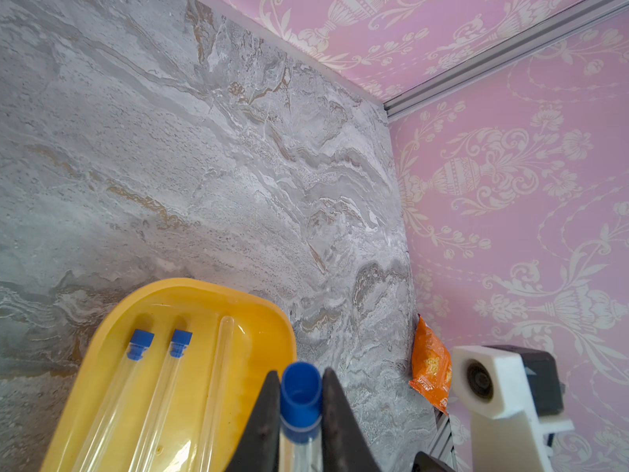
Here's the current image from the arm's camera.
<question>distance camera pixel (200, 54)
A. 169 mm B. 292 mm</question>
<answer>B</answer>
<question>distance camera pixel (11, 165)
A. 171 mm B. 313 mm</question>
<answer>A</answer>
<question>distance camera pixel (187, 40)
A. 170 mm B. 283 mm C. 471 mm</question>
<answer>B</answer>
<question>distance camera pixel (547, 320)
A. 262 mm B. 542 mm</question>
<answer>B</answer>
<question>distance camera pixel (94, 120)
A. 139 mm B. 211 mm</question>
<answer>B</answer>
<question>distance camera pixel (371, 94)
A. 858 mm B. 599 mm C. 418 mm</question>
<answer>B</answer>
